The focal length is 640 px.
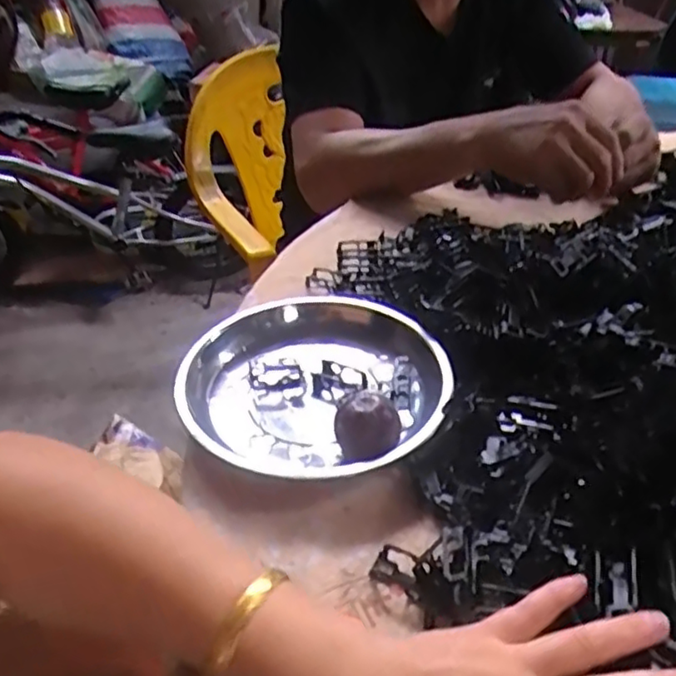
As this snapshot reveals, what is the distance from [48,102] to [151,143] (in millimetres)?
272

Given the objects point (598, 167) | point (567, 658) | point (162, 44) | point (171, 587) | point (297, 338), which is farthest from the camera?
point (162, 44)

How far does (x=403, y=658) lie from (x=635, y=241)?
38.4 cm

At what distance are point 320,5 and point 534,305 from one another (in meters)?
0.70

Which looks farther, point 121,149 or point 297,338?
point 121,149

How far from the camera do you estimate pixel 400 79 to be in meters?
0.97

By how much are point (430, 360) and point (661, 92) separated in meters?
1.81

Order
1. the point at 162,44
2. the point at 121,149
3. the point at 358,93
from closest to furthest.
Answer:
the point at 358,93 < the point at 121,149 < the point at 162,44

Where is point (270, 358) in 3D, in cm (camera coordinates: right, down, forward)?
(-5.2, 1.6, 49.3)

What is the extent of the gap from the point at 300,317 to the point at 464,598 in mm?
248

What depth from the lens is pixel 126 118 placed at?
7.263 ft

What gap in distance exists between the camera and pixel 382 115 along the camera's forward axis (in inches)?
38.51

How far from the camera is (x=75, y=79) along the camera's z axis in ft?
6.92

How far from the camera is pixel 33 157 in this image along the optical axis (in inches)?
55.38

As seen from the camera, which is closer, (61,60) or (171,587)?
(171,587)

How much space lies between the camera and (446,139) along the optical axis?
0.68 meters

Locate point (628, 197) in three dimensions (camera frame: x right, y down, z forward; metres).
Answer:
(0.329, -0.159, 0.729)

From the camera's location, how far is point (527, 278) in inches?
18.59

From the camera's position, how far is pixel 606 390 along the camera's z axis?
392 mm

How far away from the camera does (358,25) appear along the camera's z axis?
98.0 cm

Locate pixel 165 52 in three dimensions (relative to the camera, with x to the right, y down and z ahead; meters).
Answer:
(-0.693, -1.143, 2.574)

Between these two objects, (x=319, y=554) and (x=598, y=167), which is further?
(x=598, y=167)

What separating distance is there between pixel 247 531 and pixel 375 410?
0.11m
